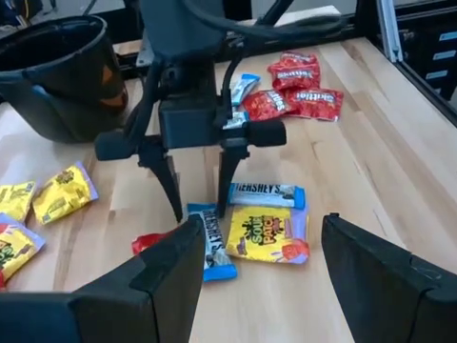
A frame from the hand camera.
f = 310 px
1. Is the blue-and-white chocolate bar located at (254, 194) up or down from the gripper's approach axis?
down
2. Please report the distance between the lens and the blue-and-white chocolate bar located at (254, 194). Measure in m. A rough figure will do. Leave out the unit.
0.35
